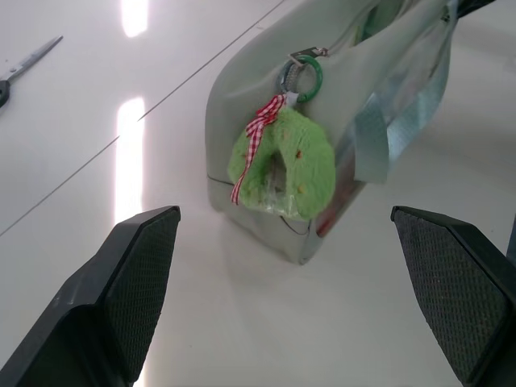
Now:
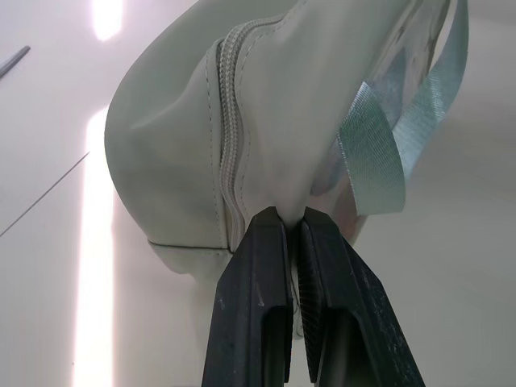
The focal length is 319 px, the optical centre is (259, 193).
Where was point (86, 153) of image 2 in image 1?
[117, 136]
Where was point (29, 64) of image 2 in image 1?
[62, 52]
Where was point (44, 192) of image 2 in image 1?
[81, 165]
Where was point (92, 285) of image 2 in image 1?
hidden
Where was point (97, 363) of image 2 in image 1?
hidden
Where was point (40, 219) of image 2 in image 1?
[79, 188]
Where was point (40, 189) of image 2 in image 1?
[78, 162]
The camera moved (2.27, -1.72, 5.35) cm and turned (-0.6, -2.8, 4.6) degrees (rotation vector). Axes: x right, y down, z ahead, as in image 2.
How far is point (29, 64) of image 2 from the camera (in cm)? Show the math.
In image 1: (62, 52)
Lens distortion: small
With the camera's turn undone = (62, 52) rotated by (0.6, 2.8, -4.6) degrees = (72, 67)
Shift in x = 72 - 29 = 43 px
Pixels from centre = 72 - 259 = -187 px
Depth = (focal length · move right - pixels from centre · move ahead) / shift = (319 · 2.27 - (-187) · 5.35) / 43 = (724.13 - (-1000.45)) / 43 = 1724.58 / 43 = 40.1 cm
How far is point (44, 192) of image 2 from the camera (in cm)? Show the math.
In image 1: (81, 165)
Lens distortion: small
With the camera's turn undone = (81, 165) rotated by (0.6, 2.8, -4.6) degrees = (99, 176)
Shift in x = 99 - 44 = 55 px
Pixels from centre = 99 - 259 = -160 px
Depth = (focal length · move right - pixels from centre · move ahead) / shift = (319 · 2.27 - (-160) · 5.35) / 55 = (724.13 - (-856)) / 55 = 1580.13 / 55 = 28.7 cm
